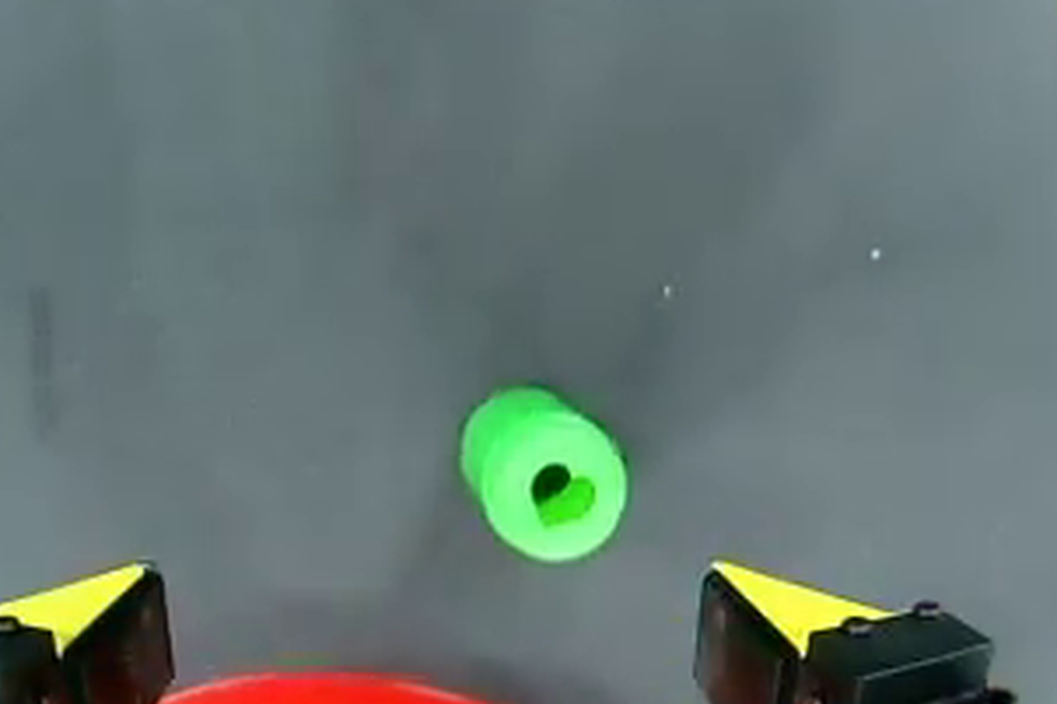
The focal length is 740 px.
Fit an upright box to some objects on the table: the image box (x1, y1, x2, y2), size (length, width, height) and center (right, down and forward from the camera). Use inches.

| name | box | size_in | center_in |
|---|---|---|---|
| green cylinder | [462, 385, 626, 564] | [1.0, 0.9, 2.0] | [0.0, 0.8, 5.6] |

